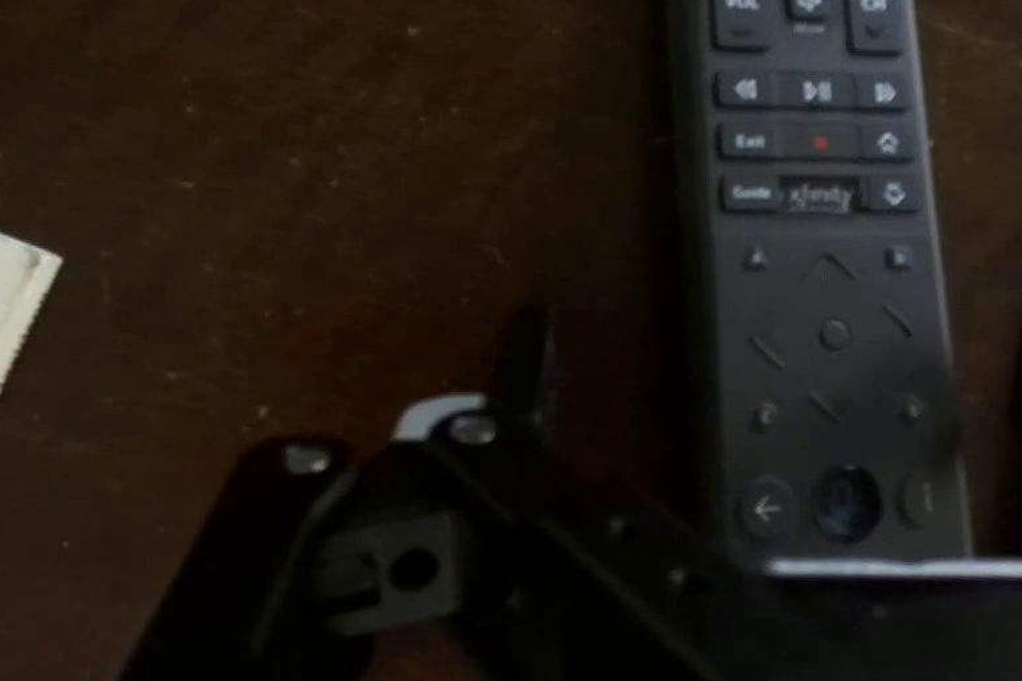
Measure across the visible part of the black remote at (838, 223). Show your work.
Actual span ~ 4.4 cm
Edges: (683, 237), (935, 215)
Span in the image = sqrt((935 - 683)**2 + (237 - 215)**2) = 253 px
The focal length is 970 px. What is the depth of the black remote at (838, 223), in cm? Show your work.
Distance = focal length * actual span / span in the image = 970 * 4.4 / 253 = 16.9 cm
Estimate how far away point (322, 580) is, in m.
0.097
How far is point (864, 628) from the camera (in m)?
0.086
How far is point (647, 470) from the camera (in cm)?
17.5
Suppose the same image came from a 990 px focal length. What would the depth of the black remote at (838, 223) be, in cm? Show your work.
Distance = focal length * actual span / span in the image = 990 * 4.4 / 253 = 17.2 cm
